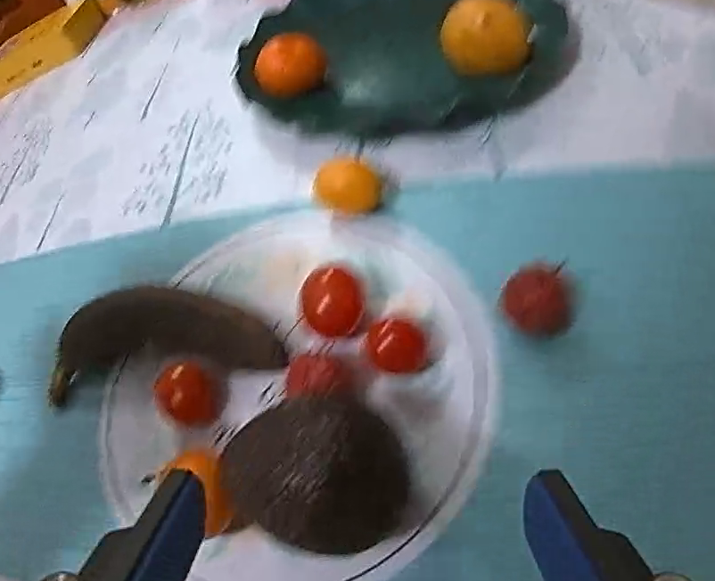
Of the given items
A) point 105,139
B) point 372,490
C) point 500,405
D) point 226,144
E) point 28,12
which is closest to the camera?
point 372,490

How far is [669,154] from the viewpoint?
0.260m

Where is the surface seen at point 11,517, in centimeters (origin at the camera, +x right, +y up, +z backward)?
(-19.9, -12.5, -24.5)

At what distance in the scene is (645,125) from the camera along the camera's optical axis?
0.276 metres

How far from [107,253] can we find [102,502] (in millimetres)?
169

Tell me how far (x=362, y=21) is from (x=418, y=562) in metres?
0.380

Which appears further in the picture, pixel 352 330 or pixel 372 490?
pixel 352 330

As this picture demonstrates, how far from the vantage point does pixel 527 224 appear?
0.259 m

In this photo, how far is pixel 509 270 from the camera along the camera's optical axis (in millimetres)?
248

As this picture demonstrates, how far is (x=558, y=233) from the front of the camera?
252 millimetres

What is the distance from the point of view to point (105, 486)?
241 mm

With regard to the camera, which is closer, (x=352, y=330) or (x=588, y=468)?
(x=588, y=468)

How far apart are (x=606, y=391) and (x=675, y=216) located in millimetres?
104

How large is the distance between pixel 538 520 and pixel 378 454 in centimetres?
7.6

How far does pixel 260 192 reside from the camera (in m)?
0.323

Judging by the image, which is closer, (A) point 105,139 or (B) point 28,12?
(A) point 105,139

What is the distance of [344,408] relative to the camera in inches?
7.03

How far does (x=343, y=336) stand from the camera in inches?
9.47

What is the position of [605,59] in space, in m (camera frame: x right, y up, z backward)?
(0.164, 0.158, -0.315)

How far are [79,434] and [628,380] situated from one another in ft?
0.899

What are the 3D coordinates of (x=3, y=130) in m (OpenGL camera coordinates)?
(-0.425, 0.201, -0.537)

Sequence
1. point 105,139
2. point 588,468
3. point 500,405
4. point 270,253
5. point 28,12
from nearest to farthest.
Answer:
point 588,468, point 500,405, point 270,253, point 105,139, point 28,12

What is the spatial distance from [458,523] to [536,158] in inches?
7.63
